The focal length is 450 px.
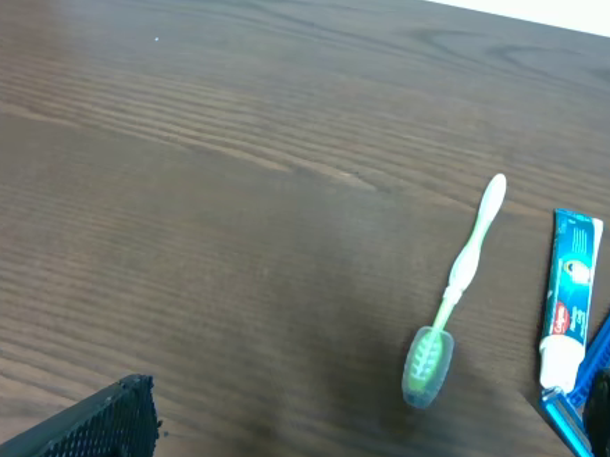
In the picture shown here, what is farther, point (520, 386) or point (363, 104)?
point (363, 104)

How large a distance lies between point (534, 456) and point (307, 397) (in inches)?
4.31

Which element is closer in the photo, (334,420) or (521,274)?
(334,420)

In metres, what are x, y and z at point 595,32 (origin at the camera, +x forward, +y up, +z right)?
(0.496, 0.233, 0.344)

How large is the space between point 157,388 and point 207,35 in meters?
0.34

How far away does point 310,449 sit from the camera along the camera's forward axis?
200 millimetres

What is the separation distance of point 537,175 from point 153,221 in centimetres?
27.4

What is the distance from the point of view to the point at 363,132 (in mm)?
354

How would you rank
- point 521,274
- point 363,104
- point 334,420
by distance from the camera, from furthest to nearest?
point 363,104 > point 521,274 > point 334,420

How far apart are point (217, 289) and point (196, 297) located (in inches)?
0.46

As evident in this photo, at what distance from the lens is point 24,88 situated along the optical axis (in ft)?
1.24

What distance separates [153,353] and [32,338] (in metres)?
0.06

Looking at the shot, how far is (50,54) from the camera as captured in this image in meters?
0.41

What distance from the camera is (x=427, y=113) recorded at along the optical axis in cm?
37.4

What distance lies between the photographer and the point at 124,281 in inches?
10.22

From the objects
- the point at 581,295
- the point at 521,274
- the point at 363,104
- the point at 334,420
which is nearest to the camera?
the point at 334,420

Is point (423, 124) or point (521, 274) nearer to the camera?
point (521, 274)

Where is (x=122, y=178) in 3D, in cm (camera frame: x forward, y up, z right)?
(31.3, 3.3, -11.8)

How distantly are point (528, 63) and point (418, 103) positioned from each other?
157 mm

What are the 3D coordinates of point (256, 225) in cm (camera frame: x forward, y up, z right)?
(28.7, 0.2, -2.9)

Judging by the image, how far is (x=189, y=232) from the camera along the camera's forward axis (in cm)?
28.3

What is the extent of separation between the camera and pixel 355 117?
0.37m

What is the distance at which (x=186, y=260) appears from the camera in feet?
0.88
